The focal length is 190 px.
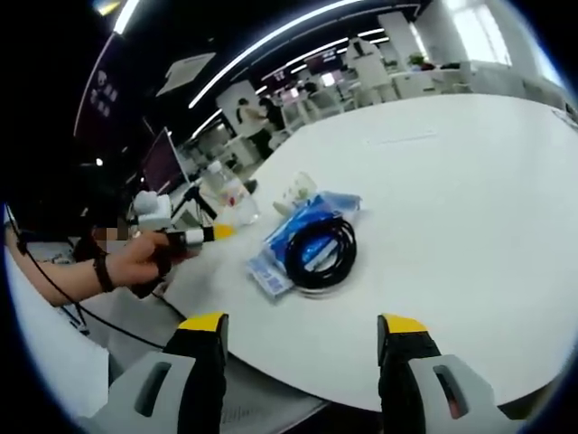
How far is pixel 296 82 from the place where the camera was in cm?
278.7

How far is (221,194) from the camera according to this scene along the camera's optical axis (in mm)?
430

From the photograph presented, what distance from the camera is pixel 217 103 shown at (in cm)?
376.8

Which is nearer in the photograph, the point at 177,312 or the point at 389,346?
the point at 389,346

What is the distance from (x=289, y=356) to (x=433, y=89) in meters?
3.576

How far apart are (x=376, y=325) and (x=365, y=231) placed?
15.1 cm

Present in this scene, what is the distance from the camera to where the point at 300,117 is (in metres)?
2.883

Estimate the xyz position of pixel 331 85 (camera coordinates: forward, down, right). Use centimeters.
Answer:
(268.7, -246.8, 60.6)

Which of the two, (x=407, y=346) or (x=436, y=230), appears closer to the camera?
(x=407, y=346)

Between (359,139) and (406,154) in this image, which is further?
(359,139)

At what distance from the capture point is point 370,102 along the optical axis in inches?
91.81

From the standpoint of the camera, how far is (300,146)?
80.3 centimetres

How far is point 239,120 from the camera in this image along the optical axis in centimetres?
298.1

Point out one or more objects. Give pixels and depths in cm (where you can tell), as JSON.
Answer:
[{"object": "round white table", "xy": [470, 199]}, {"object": "bottle", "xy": [233, 194], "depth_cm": 42.9}, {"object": "blue packet", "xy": [280, 249], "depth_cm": 30.1}, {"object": "black cable", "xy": [320, 253]}]

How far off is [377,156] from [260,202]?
0.349m

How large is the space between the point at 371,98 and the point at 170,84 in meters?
3.240

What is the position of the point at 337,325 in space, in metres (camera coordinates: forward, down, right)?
(0.202, 0.119, 0.047)

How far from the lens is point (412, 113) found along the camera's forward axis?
0.555m
